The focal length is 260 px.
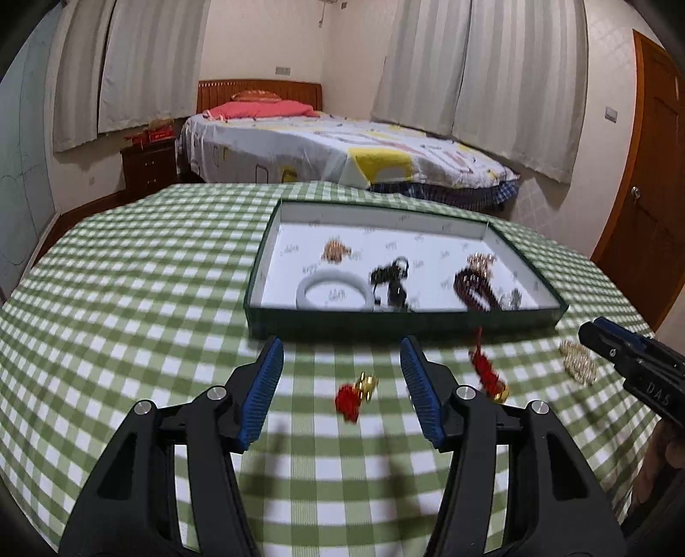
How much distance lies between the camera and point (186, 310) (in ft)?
0.67

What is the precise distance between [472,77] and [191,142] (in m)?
2.05

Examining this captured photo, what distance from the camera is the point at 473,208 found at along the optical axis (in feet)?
3.74

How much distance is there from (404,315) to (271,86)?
9.082ft

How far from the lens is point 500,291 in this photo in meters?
0.28

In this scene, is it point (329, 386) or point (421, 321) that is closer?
point (329, 386)

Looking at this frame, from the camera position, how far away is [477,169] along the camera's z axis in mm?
1089

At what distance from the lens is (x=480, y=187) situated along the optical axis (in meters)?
1.06

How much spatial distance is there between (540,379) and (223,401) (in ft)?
0.82

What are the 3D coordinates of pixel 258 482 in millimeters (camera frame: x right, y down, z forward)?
(-47, 114, 108)

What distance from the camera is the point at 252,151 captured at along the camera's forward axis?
85.0 cm

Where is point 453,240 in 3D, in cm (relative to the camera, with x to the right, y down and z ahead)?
(17.0, -5.6, 37.8)

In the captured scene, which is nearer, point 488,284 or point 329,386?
point 329,386

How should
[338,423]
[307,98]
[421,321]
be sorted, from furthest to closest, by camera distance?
[307,98]
[421,321]
[338,423]

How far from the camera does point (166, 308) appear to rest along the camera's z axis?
0.20 m

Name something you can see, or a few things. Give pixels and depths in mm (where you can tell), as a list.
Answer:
- nightstand [148,168]: 1471 mm
- red knot tassel [486,370]: 180 mm
- gold chain [578,363]
- dark green tray [401,327]: 196 mm
- door [650,171]
- red-and-gold charm [355,392]: 159 mm

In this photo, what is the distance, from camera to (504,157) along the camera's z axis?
4.352 feet

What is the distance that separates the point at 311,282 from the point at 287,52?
2927mm
